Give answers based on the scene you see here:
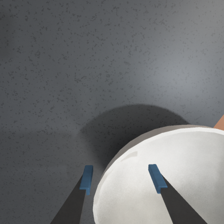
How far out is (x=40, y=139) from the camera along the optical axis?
15.7cm

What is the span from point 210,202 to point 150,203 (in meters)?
0.07

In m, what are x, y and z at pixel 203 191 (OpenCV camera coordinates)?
(0.106, 0.092, 0.169)

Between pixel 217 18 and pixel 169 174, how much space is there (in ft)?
0.55

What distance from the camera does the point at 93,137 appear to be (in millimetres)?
159

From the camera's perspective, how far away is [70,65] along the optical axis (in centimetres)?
13.5

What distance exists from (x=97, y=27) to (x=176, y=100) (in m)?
0.10

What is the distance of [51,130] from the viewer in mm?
154

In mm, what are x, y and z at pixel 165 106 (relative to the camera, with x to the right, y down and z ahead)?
(56, -6, 151)

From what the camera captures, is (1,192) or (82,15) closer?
(82,15)

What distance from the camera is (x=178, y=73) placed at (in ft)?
0.46

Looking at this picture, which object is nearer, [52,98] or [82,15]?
[82,15]

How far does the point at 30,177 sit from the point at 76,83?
0.410 ft

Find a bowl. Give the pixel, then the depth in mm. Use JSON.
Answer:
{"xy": [177, 163], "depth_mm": 170}

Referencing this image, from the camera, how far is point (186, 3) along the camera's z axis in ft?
0.41

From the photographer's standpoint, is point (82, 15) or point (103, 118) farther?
point (103, 118)

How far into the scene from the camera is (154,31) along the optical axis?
12.9 centimetres

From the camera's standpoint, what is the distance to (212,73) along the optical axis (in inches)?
5.62
